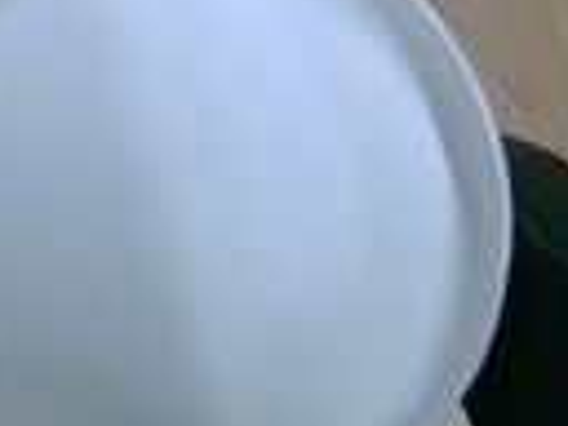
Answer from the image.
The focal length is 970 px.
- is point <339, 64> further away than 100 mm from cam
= no
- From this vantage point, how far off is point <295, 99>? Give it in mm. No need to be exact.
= 81
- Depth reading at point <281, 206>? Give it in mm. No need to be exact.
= 81
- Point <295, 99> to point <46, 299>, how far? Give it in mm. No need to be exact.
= 26
